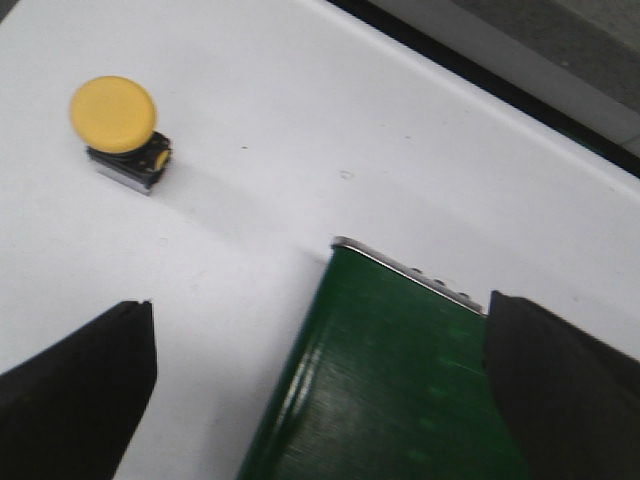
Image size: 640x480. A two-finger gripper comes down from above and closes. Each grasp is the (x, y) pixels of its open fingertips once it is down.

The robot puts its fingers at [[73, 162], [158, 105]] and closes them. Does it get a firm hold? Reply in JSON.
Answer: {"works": true}

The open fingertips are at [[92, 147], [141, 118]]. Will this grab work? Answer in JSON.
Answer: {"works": false, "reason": "too_narrow"}

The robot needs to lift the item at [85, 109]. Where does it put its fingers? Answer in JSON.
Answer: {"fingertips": [[61, 154], [179, 124]]}

